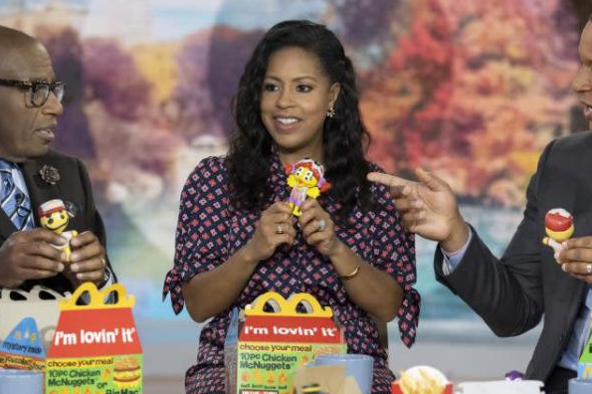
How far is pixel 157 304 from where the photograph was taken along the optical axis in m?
13.9

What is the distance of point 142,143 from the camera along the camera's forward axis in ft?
46.2

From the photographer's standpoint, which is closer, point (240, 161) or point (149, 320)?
point (240, 161)

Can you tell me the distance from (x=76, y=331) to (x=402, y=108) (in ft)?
31.6

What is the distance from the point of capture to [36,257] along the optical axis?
5321 mm

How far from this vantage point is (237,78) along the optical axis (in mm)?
13964

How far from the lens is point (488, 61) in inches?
558

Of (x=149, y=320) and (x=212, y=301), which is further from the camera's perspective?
(x=149, y=320)

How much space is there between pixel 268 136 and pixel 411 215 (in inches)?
38.8

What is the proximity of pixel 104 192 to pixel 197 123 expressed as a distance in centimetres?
63

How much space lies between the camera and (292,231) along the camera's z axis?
6.03 m

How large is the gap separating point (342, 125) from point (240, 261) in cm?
85

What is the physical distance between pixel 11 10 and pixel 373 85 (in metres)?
2.03

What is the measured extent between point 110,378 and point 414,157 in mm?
9618

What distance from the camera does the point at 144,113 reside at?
46.0 ft

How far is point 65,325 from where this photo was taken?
15.2ft

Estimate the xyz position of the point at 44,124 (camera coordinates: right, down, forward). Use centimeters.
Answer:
(-61, -18, 623)

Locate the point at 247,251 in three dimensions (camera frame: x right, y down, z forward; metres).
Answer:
(-0.12, 0.13, 6.12)

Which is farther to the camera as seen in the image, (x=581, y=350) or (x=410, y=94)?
(x=410, y=94)

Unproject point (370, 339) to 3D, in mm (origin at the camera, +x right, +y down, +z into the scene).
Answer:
(190, 363, 6492)

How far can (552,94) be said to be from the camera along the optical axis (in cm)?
1418
